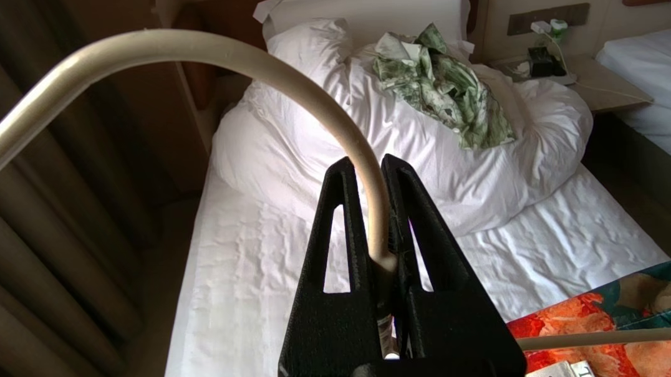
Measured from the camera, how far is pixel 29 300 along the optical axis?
1.285 meters

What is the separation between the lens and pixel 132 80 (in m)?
1.890

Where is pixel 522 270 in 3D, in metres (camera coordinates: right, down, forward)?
(0.441, 0.195, 0.958)

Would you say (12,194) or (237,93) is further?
(237,93)

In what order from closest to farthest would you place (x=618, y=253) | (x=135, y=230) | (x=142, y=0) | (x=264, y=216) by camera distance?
(x=618, y=253), (x=264, y=216), (x=142, y=0), (x=135, y=230)

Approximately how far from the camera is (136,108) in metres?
1.962

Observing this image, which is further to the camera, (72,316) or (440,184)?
(72,316)

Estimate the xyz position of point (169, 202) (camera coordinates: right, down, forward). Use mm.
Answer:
(-953, 79, 2310)

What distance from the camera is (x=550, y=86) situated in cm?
133.1

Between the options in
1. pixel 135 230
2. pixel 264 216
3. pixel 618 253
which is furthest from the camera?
pixel 135 230

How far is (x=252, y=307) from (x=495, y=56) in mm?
1618

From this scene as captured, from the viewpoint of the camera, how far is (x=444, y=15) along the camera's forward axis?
1467 mm

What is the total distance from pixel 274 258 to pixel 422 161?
1.527ft

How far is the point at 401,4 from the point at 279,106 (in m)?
0.607

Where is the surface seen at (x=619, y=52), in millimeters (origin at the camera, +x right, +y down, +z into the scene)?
(1265, -606, 1803)

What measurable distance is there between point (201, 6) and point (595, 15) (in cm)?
172.8

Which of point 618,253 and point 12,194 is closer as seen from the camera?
point 618,253

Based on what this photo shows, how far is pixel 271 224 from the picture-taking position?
1192 millimetres

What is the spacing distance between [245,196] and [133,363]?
0.878 meters

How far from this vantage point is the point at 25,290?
4.161ft

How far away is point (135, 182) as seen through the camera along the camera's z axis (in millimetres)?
1995

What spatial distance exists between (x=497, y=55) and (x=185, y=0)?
4.555 ft

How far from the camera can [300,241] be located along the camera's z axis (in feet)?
3.687
